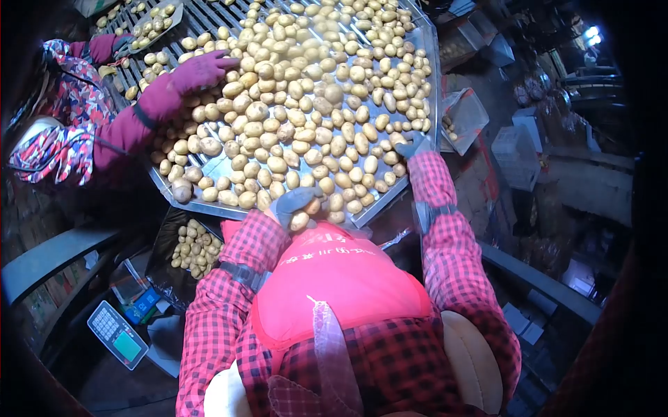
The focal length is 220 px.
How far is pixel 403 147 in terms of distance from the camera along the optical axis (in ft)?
1.630

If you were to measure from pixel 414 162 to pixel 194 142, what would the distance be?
0.546 meters

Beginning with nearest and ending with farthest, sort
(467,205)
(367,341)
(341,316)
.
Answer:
(367,341) < (341,316) < (467,205)

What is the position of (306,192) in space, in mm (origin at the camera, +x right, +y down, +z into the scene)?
(-31, -28, 437)

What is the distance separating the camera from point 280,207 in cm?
42.8

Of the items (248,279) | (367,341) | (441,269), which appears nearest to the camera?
(367,341)

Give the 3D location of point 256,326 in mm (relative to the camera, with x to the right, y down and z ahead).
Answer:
(-77, 141, 214)

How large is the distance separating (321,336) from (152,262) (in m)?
0.839

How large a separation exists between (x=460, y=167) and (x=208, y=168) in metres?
1.685

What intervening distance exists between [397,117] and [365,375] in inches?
25.03

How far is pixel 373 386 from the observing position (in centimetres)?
10.9

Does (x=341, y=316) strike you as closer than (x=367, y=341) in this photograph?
No

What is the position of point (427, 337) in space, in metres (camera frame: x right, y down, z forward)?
(0.096, 0.118, 0.149)

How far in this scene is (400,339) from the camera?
143 mm

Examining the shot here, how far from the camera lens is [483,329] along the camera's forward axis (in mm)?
163

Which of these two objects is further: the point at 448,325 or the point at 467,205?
the point at 467,205

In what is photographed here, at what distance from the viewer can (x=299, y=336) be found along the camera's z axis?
0.174 metres

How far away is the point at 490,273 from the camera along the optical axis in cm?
166.9

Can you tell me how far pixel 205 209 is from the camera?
0.495 m

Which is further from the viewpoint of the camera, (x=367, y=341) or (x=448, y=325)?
(x=448, y=325)

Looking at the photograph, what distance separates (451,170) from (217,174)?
5.159ft

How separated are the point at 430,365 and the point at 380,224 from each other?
1.171m

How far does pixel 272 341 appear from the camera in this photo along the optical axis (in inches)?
7.21
